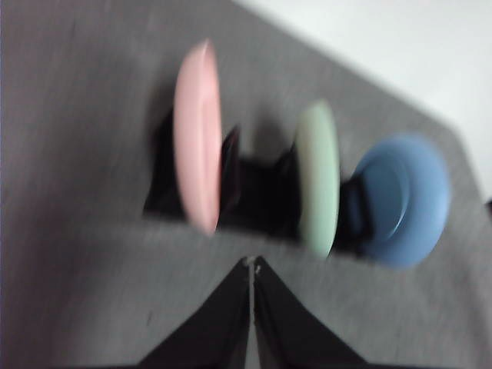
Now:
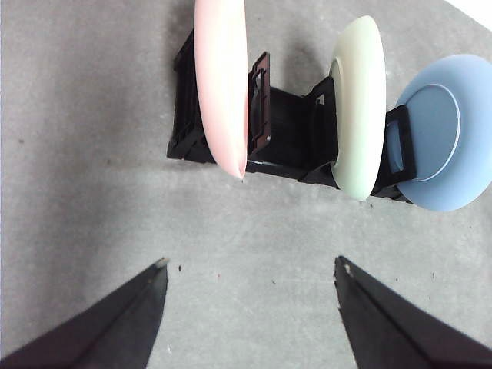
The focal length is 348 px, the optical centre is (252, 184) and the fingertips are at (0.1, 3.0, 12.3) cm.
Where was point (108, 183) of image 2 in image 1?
[86, 236]
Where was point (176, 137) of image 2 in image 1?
[152, 197]
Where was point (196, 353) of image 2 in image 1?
out of view
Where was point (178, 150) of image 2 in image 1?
[154, 208]
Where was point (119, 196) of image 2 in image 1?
[95, 248]
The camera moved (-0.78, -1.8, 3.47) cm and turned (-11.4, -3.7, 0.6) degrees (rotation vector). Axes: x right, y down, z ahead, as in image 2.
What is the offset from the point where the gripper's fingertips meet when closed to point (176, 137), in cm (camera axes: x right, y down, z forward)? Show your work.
Match in image 1: (152, 197)
Lens distortion: small
Without the rotation = (152, 197) rotated by (11.4, 3.7, -0.6) degrees = (175, 129)
Shift in y = 129 - 137 = -8 px, too small to triangulate
Depth by eye ≈ 35.2 cm
Right of the camera = (x - centre x) * depth / focal length = (176 - 252) * 35.2 / 348 = -7.7 cm
Down from the camera = (y - centre y) * depth / focal length = (137 - 184) * 35.2 / 348 = -4.8 cm
From the fingertips = (right, down, depth) - fingertips = (-7.7, -4.8, 35.2) - (0.1, 3.0, 12.3) = (-7.8, -7.8, 22.9) cm
Is that point where the fingertips would close? no
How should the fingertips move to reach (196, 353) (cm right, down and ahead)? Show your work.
Match in image 1: out of view, so can't triangulate
Depth by eye ≈ 33.2 cm
Right of the camera = (x - centre x) * depth / focal length = (196 - 252) * 33.2 / 348 = -5.3 cm
Down from the camera = (y - centre y) * depth / focal length = (353 - 184) * 33.2 / 348 = 16.1 cm
From the fingertips = (right, down, depth) - fingertips = (-5.3, 16.1, 33.2) - (0.1, 3.0, 12.3) = (-5.4, 13.1, 20.9) cm
Is that point where the fingertips would close? no
